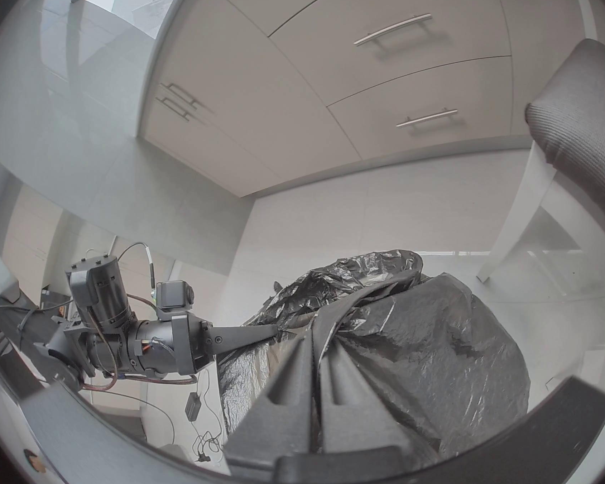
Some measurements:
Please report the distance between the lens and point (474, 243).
Somewhere near 362 millimeters.

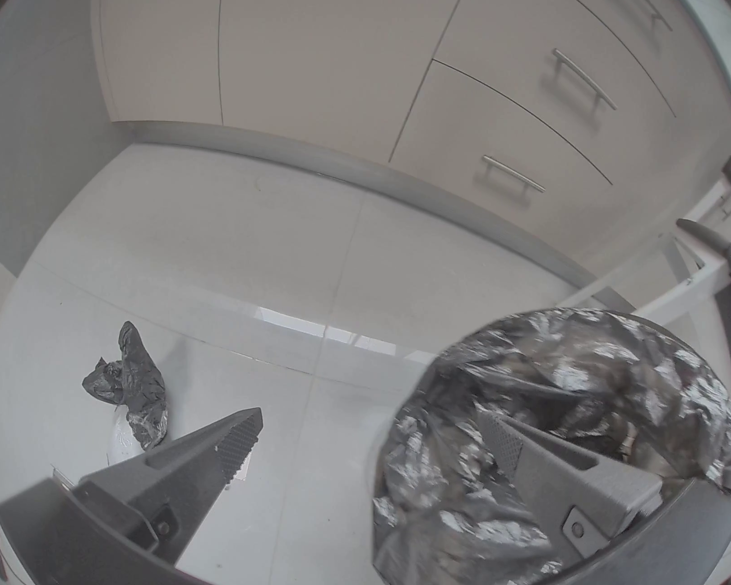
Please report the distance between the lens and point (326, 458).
Somewhere near 280 millimeters.

